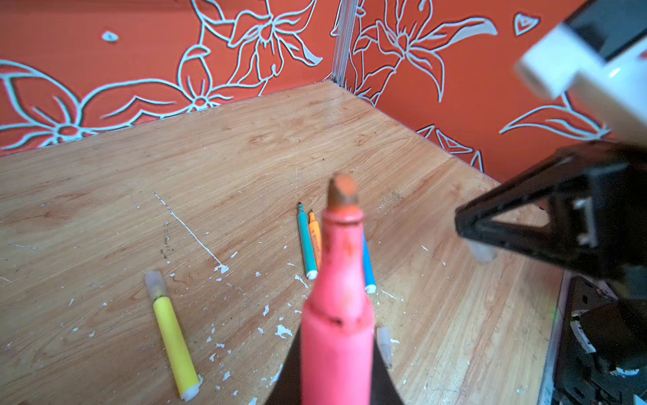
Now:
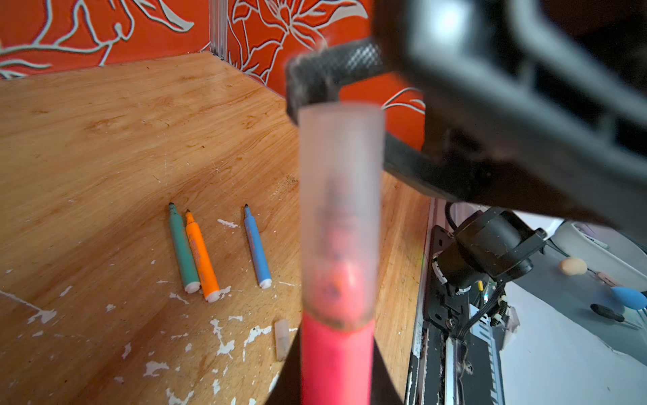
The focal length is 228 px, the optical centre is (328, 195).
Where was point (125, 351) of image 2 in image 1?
[265, 310]
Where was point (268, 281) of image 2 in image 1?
[373, 288]
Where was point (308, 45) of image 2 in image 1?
[423, 67]
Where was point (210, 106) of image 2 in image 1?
[330, 126]
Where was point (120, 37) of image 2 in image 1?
[273, 74]
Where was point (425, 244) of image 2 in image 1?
[559, 296]
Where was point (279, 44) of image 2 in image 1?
[393, 68]
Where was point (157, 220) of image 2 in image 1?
[289, 215]
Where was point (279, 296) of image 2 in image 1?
[382, 305]
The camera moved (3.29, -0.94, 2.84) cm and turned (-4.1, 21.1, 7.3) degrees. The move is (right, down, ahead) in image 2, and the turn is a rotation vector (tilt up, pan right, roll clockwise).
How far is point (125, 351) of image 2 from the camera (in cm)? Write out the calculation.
In image 1: (265, 310)
Lens distortion: small, but non-square pixels can throw off triangulation
Depth: about 20.7 cm
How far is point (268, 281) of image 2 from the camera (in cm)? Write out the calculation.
In image 1: (373, 288)
Lens distortion: small
Corrected for the turn = (373, 288) rotated by (4.1, -21.1, -7.3) degrees = (298, 267)
Shift in x = 298 - 268 = 30 px
Pixels from centre = 298 - 328 = -30 px
Depth = (focal length * move right - pixels from centre * move ahead) / shift = (228 * 3.29 - (-30) * 2.84) / 30 = (750.12 - (-85.2)) / 30 = 835.32 / 30 = 27.8 cm
